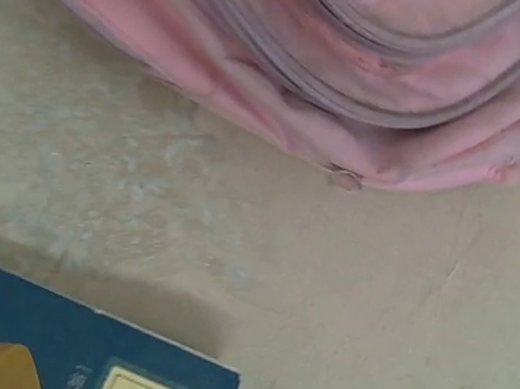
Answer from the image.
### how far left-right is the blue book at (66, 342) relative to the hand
left by 84 mm

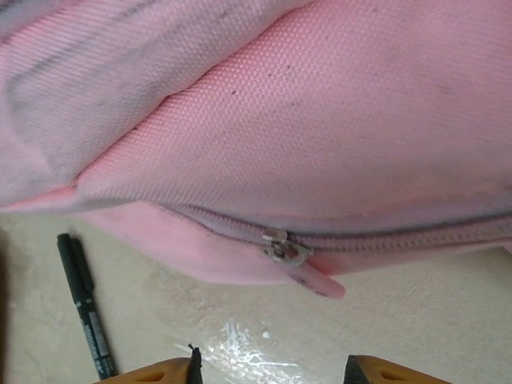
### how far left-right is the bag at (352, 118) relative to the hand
right by 15 mm

